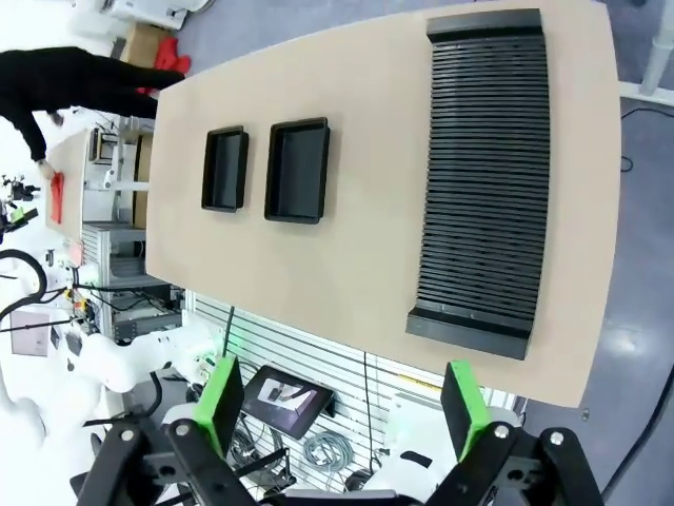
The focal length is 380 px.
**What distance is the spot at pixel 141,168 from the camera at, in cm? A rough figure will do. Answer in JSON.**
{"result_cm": 209}

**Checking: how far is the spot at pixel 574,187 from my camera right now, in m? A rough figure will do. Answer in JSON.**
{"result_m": 0.43}

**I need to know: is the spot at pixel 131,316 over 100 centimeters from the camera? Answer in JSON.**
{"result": true}

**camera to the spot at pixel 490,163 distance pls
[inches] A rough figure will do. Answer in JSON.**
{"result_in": 19}

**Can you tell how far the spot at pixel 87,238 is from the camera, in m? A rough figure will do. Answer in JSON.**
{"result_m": 1.89}

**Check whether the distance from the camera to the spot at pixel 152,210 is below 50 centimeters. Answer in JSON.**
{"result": false}

